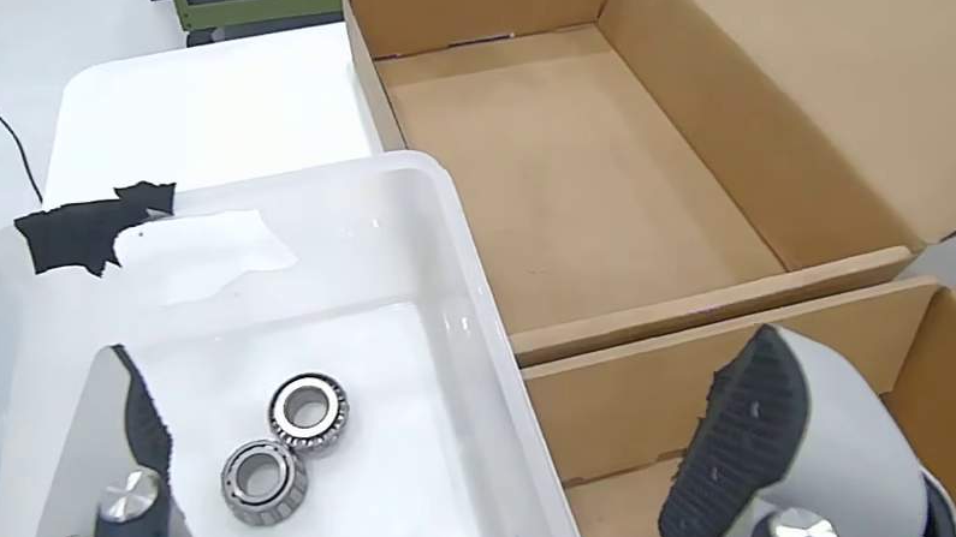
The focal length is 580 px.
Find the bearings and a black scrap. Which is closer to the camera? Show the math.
Bearings: pixel (265, 481), depth ≈ 26.3 cm
Black scrap: pixel (88, 230), depth ≈ 23.8 cm
Comparison: 23.8 < 26.3
Closer: black scrap
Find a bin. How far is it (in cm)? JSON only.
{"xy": [478, 284], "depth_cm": 21.3}
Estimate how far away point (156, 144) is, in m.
0.402
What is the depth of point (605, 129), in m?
0.388
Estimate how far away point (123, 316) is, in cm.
28.1
